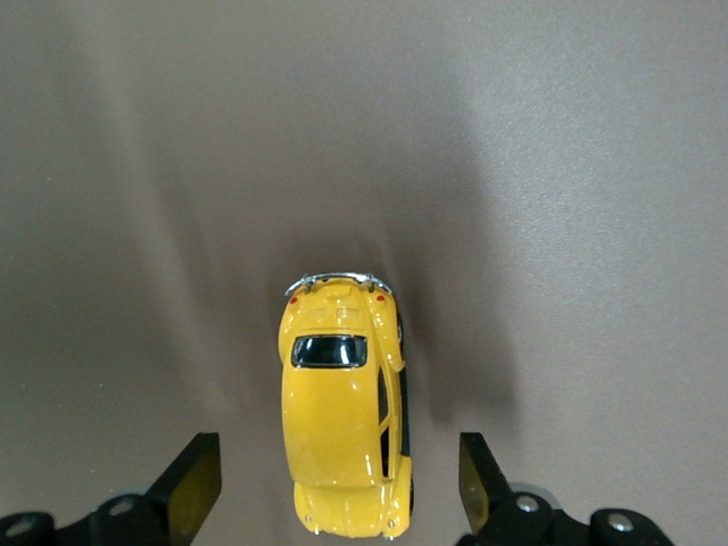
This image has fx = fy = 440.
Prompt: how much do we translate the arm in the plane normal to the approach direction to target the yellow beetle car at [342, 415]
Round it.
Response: 0 cm right / 2 cm up

